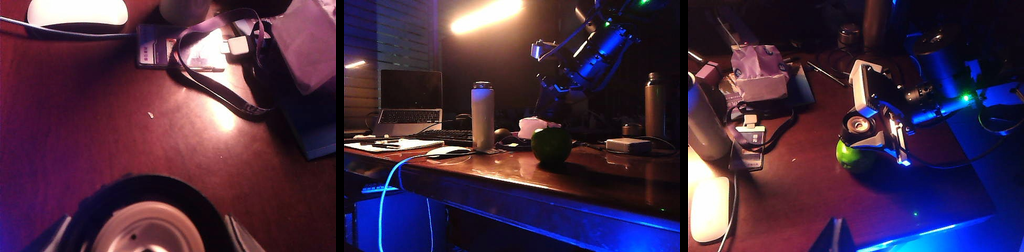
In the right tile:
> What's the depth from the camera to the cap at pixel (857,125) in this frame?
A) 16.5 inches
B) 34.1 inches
A)
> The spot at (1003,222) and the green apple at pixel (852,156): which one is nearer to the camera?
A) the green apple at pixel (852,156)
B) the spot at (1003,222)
A)
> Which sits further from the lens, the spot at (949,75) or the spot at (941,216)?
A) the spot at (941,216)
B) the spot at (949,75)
A)
